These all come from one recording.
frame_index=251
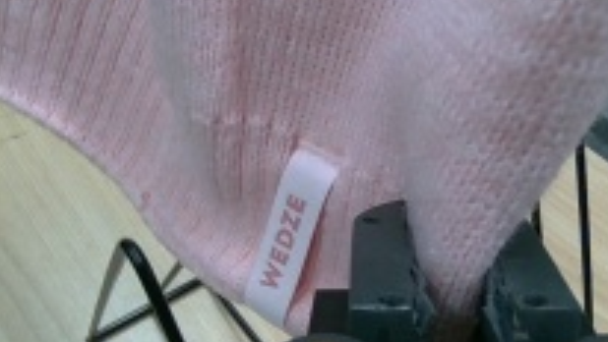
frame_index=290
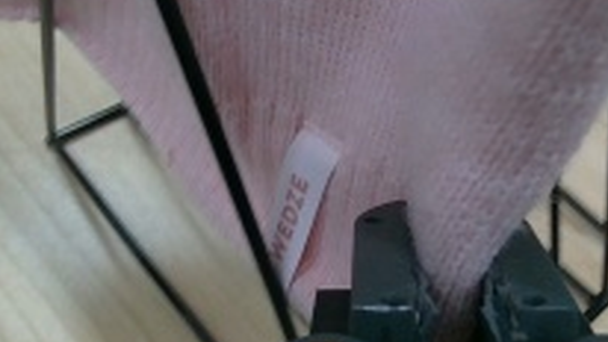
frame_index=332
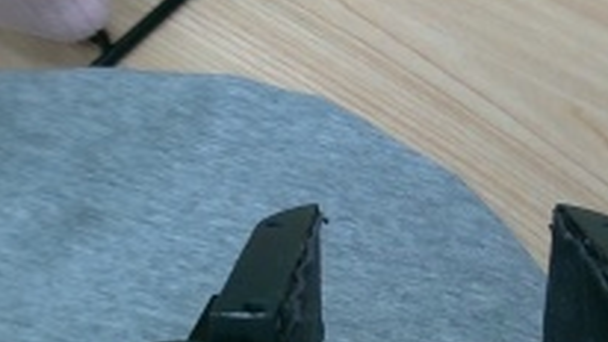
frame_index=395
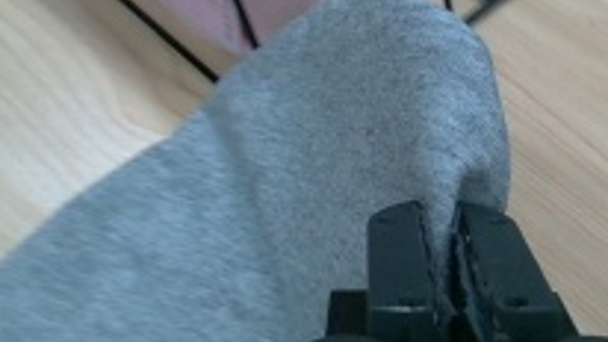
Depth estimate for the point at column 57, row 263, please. It's roughly 22.3 cm from the lens.
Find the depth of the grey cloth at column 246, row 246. Roughly 22.1 cm.
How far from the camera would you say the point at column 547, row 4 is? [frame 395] Its depth is about 29.9 cm.
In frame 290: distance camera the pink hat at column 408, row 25 That's 9.7 cm.
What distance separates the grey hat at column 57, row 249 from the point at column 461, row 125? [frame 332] It's about 12.0 cm.
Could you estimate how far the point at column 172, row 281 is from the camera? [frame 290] The depth is 23.6 cm.
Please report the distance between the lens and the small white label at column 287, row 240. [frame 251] It's about 14.1 cm away.
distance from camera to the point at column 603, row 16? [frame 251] 6.9 cm or so.
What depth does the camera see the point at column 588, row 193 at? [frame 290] Depth: 27.0 cm.
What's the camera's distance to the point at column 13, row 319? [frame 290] The point at column 13, row 319 sits about 22.5 cm away.
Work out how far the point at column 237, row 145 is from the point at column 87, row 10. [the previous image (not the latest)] Roughly 5.8 cm in a straight line.
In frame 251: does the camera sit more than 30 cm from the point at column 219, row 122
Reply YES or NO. NO
